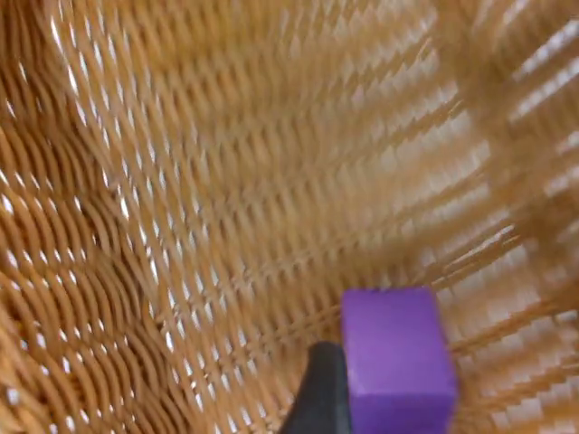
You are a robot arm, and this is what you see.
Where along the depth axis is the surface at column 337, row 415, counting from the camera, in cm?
Roughly 8.6 centimeters.
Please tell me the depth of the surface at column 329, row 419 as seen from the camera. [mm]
84 millimeters or so.
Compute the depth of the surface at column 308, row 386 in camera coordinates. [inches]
I'd estimate 3.8 inches.
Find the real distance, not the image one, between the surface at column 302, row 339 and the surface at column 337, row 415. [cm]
They're about 11.1 centimeters apart.
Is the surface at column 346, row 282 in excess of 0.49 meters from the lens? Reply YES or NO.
NO
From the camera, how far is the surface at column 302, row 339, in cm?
19.6 centimeters or so.
